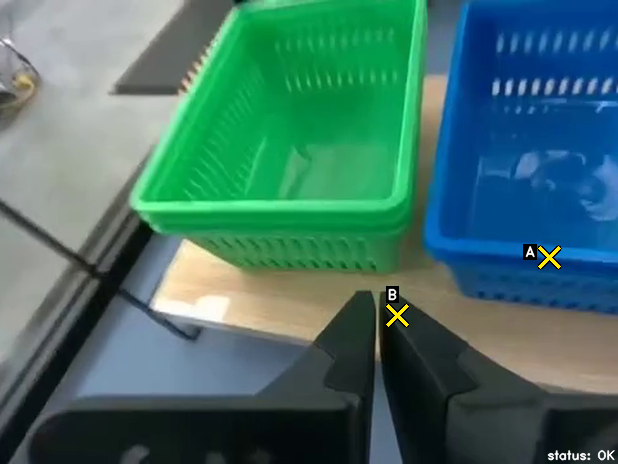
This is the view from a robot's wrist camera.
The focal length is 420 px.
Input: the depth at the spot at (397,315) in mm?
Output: It's about 86 millimetres away.
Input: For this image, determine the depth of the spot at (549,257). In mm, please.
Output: Somewhere near 126 millimetres.
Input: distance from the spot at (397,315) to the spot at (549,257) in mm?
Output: It's about 70 millimetres.
